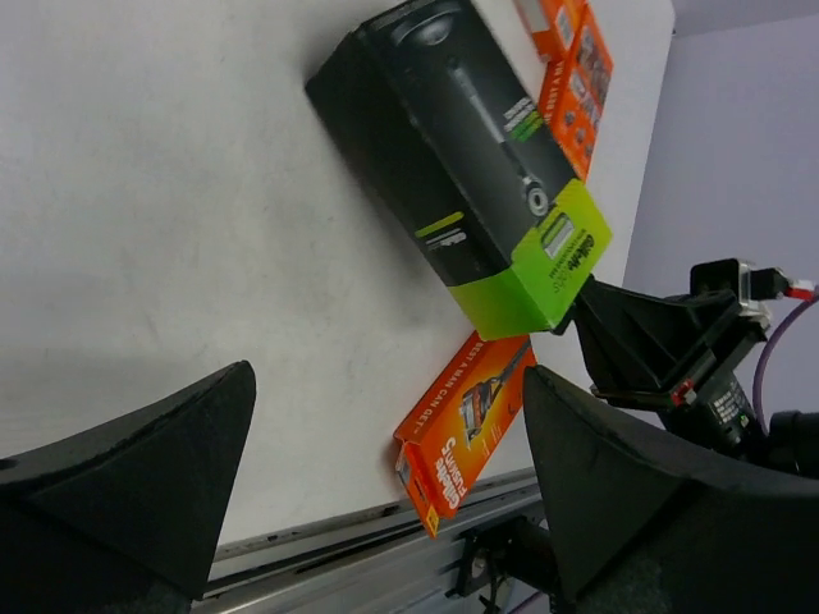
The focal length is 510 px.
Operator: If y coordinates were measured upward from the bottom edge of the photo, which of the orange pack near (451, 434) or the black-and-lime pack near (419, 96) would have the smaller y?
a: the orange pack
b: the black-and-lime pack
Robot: a
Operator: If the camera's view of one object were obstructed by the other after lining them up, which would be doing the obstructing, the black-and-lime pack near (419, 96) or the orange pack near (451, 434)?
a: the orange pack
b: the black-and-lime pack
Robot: b
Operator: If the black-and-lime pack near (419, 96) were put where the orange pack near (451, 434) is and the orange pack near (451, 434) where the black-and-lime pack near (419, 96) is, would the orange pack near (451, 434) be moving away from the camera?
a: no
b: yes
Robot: a
